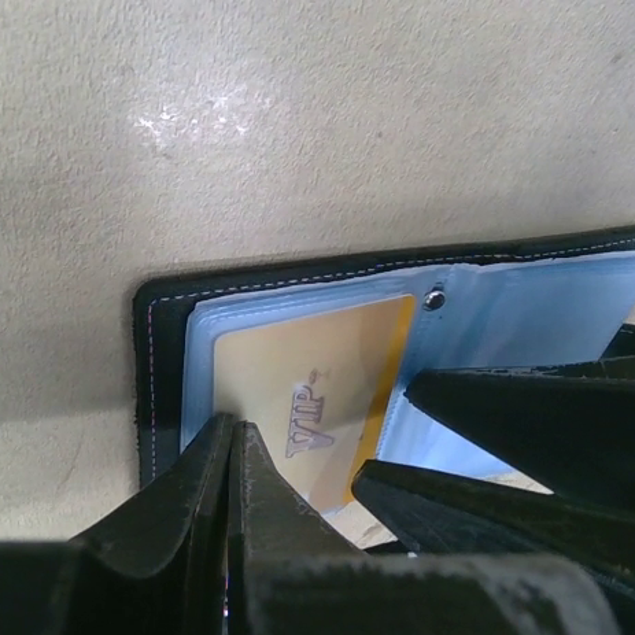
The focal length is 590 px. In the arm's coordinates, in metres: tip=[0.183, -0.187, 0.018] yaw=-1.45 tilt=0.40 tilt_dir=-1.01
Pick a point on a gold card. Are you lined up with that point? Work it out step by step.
Gold card: pixel (305, 369)
Spot straight below the gripper: (216, 395)
Offset right in the image ≈ 0.021 m
Offset up in the image ≈ 0.010 m
Image right, in the arm's axes = (cos(yaw), sin(yaw)) = (cos(-1.45), sin(-1.45)) = (0.121, -0.993)
Image up, in the arm's axes = (-sin(yaw), cos(yaw)) = (0.993, 0.121)
Move = offset right × image right + offset up × image up = 0.021 × (0.121, -0.993) + 0.010 × (0.993, 0.121) = (0.012, -0.020) m
Target = tip + move = (0.183, -0.187) + (0.012, -0.020) = (0.195, -0.207) m
Distance to move = √(0.012² + (-0.020)²) = 0.023 m
Lined up (within 0.02 m)? 0.023 ≥ 0.02, so no
